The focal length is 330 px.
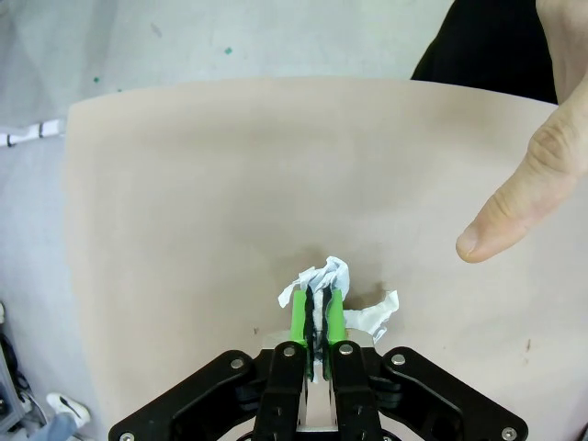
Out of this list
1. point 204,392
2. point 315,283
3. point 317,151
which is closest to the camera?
point 204,392

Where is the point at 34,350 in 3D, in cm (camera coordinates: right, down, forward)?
(-128.6, 60.9, 116.5)

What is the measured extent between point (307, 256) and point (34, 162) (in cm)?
146.9

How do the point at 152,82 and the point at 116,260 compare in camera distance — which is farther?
the point at 152,82

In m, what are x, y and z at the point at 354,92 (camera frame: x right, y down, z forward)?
(0.031, -0.074, 0.174)

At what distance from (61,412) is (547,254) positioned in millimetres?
1761

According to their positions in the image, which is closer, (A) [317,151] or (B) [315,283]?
(B) [315,283]

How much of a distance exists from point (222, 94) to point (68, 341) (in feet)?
4.896

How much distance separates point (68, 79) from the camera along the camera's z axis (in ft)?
3.432

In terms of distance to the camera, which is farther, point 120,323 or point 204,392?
point 120,323

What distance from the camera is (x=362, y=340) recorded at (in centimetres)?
12.0

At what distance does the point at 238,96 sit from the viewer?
0.176 metres

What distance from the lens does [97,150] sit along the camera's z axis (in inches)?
7.10

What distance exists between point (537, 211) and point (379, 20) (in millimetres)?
1182

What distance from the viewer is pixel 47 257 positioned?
1.116 metres

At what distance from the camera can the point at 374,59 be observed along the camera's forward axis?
1.021 meters

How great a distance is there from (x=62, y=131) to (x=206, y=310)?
1302 millimetres

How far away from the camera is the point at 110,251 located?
0.611 feet

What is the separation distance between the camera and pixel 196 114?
0.582ft

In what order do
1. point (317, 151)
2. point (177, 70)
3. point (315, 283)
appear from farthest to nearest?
point (177, 70)
point (317, 151)
point (315, 283)

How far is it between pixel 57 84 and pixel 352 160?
1.472 m

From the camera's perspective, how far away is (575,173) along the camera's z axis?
0.266ft

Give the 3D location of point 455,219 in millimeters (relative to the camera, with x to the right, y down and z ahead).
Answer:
(92, -4, 180)
